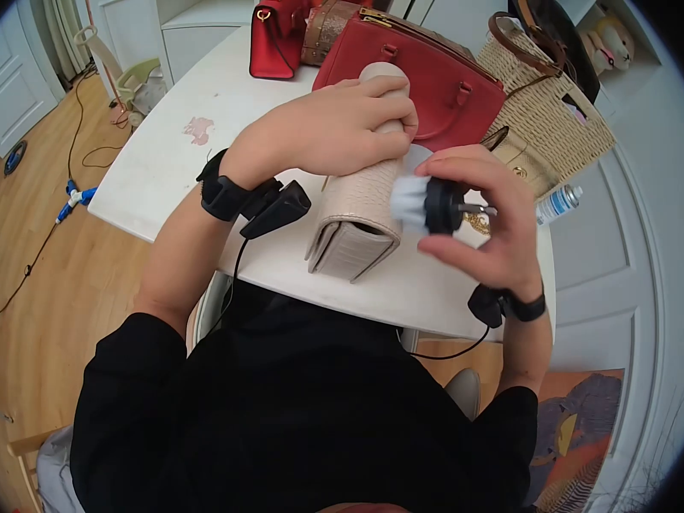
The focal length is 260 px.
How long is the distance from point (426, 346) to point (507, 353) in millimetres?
950

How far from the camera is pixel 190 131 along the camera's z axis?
0.340m

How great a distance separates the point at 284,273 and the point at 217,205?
147mm

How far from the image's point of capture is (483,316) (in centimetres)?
24.8

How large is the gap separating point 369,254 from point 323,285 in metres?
0.113

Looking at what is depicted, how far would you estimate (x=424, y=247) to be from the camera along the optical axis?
0.169 metres

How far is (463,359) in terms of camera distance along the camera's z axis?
3.758 ft

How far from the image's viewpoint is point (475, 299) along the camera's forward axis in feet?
0.796

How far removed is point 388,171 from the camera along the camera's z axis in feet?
0.640

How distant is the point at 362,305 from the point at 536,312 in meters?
0.212

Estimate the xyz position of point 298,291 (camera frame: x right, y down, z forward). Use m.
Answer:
(-0.053, 0.042, 0.314)

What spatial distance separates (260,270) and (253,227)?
0.297 ft

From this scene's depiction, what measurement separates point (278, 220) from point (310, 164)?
0.224ft

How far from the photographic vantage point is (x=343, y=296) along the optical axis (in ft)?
1.059

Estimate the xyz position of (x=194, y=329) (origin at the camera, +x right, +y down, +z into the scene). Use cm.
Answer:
(-30.7, 15.2, 47.2)

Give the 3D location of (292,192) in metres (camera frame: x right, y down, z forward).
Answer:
(-0.041, -0.053, 0.211)

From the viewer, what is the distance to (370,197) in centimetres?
18.2

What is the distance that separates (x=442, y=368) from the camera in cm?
115.6
